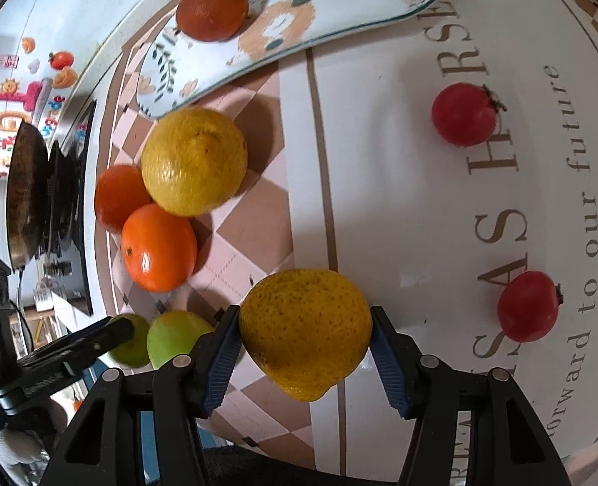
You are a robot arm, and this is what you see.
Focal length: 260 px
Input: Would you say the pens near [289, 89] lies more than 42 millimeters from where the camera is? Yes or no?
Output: no pens in this image
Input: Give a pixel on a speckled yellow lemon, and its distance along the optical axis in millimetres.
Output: [305, 330], 83 millimeters
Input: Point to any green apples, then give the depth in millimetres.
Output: [177, 336], 138 millimeters
